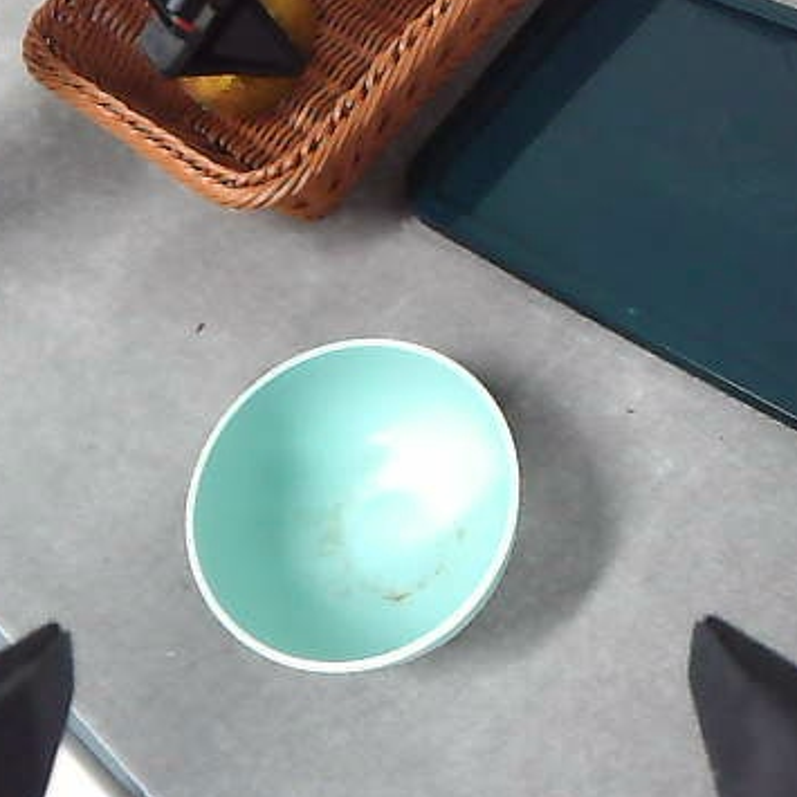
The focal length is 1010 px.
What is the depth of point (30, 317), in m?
0.494
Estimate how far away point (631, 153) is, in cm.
43.0
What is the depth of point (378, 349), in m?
0.369
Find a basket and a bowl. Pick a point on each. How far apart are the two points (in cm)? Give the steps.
Basket: at (322, 77), depth ~ 48.9 cm
Bowl: at (353, 506), depth ~ 40.5 cm
Offset in the image plane ~ 20.0 cm
Depth offset = 48.9 - 40.5 = 8.4 cm
Straight-line distance = sqrt(offset in the image plane**2 + depth offset**2) = sqrt(20.0**2 + 8.4**2) = 21.7 cm
